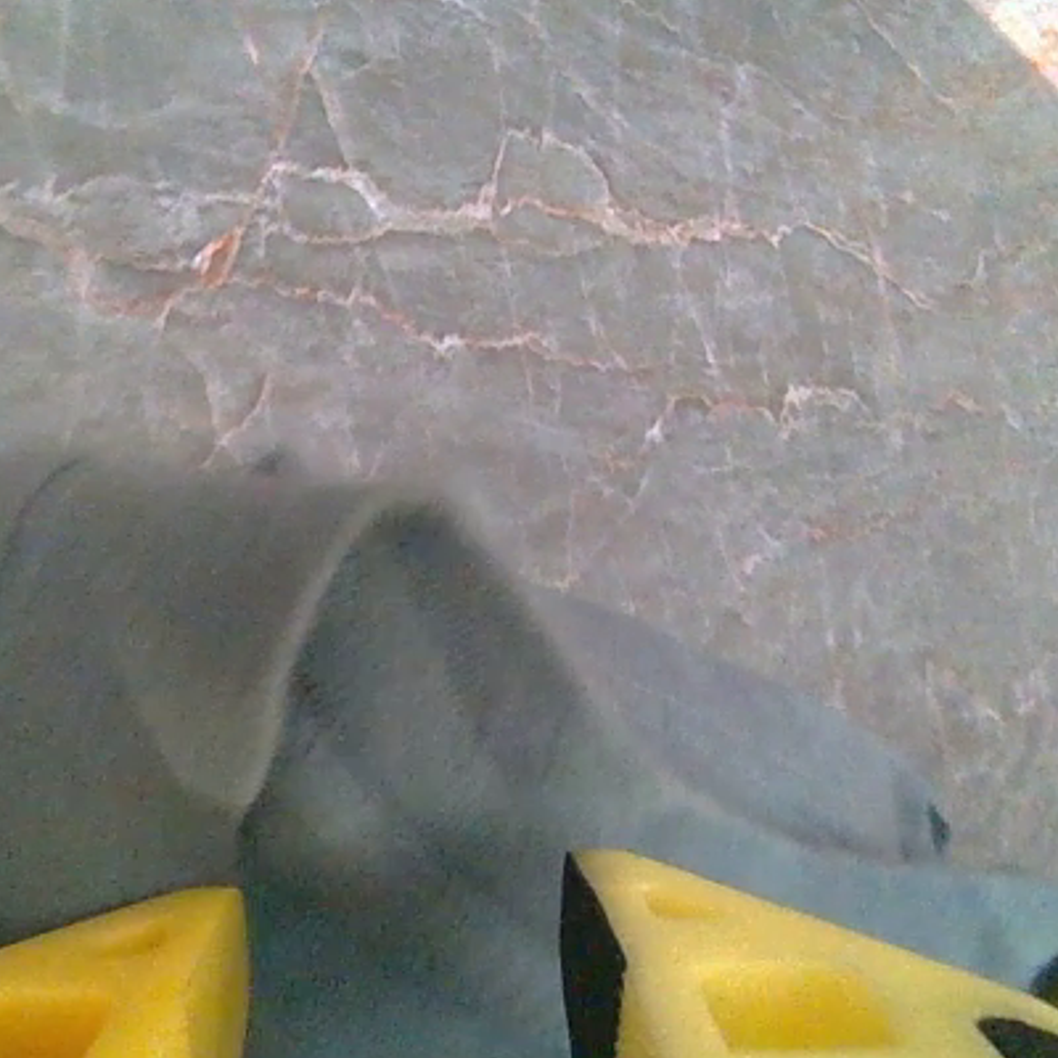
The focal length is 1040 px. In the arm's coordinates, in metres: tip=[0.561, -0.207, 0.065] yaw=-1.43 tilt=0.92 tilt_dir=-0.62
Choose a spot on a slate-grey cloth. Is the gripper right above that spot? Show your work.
Slate-grey cloth: at (493, 733)
Where the gripper would land: (219, 867)
Offset right in the picture ≈ 0.049 m
Offset up in the picture ≈ 0.013 m
Picture right, in the arm's axes = (cos(yaw), sin(yaw)) = (cos(-1.43), sin(-1.43)) = (0.140, -0.990)
Picture up, in the arm's axes = (-sin(yaw), cos(yaw)) = (0.990, 0.140)
Move = offset right × picture right + offset up × picture up = 0.049 × (0.140, -0.990) + 0.013 × (0.990, 0.140) = (0.020, -0.047) m
Goal = tip + move = (0.561, -0.207) + (0.020, -0.047) = (0.581, -0.254) m
Length of the move = √(0.020² + (-0.047)²) = 0.051 m
Lined up (within 0.02 m)? 0.051 ≥ 0.02, so no
